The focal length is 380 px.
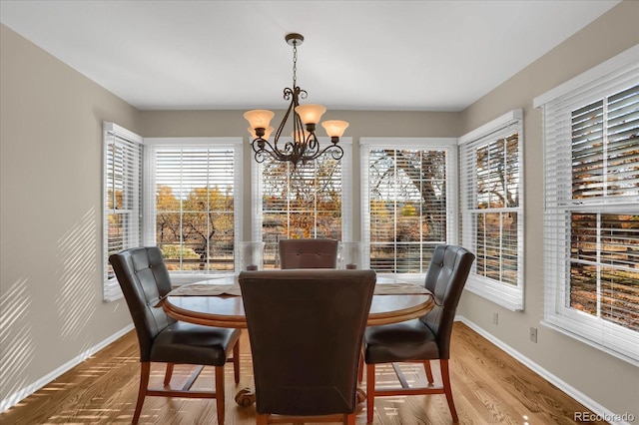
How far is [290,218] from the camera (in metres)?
4.40

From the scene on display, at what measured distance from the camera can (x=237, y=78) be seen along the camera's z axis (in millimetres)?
3400

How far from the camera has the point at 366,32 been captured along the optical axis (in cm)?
255

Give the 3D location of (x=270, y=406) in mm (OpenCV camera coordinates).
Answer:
(-209, 822, 1599)

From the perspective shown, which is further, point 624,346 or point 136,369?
point 136,369

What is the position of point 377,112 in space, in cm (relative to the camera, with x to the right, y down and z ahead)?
(69, -118, 445)

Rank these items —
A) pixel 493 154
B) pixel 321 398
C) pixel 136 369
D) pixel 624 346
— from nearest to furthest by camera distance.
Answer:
1. pixel 321 398
2. pixel 624 346
3. pixel 136 369
4. pixel 493 154

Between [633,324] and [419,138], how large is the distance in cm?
278

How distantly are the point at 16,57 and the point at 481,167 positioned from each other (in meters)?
4.05

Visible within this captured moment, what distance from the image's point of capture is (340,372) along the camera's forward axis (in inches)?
61.8

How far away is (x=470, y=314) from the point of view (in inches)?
166

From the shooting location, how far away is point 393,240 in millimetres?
4441

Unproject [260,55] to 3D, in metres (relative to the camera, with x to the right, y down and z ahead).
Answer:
(-0.46, -1.21, 2.91)

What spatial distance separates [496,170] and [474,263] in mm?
1076

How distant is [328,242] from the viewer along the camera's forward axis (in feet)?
11.2

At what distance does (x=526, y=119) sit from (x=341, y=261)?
6.59ft

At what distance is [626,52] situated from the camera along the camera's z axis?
2.12 m

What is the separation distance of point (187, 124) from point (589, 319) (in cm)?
420

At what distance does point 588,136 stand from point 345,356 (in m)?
2.20

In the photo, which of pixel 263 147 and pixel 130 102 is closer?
pixel 263 147

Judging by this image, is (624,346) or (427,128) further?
(427,128)

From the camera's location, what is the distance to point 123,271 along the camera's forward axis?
2074 millimetres

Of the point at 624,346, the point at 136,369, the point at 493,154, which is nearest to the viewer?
the point at 624,346
